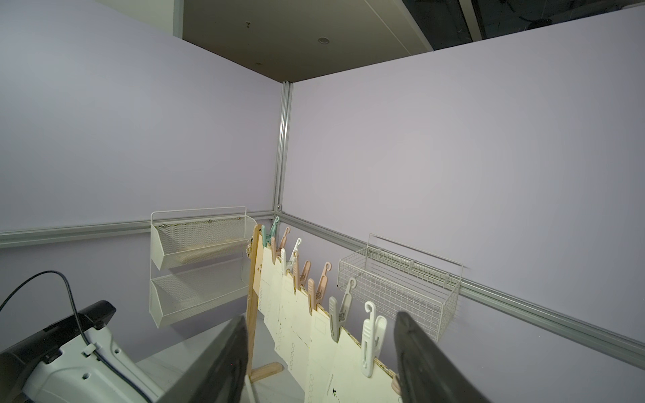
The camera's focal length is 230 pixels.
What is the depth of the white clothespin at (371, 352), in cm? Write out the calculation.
Actual span ≈ 6.2 cm
Edges: (370, 376), (375, 315)
Apparent span = sqrt((375 - 370)^2 + (376 - 315)^2) = 61 px
Depth = focal length * actual span / apparent span = 230 * 6.2 / 61 = 23.4 cm
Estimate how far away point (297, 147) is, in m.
0.972
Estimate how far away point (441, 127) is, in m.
0.596
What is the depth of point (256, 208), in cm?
98.3
